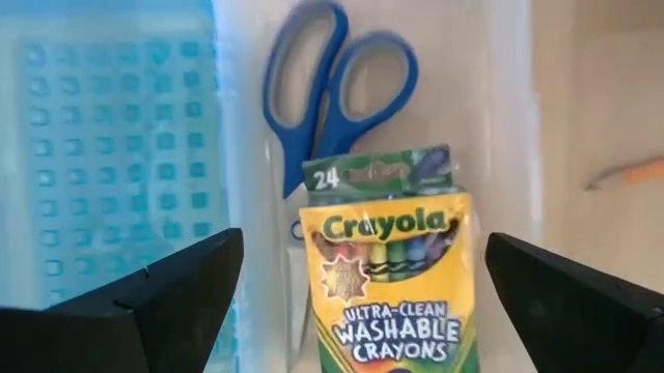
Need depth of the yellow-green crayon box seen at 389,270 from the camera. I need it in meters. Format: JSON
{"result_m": 0.143}
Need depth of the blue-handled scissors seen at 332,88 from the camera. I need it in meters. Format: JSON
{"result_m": 0.171}
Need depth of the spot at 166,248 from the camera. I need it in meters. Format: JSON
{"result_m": 0.190}
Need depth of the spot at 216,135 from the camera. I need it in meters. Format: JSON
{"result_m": 0.185}
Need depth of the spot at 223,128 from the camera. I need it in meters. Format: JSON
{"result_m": 0.182}
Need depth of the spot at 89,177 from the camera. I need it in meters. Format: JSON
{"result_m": 0.191}
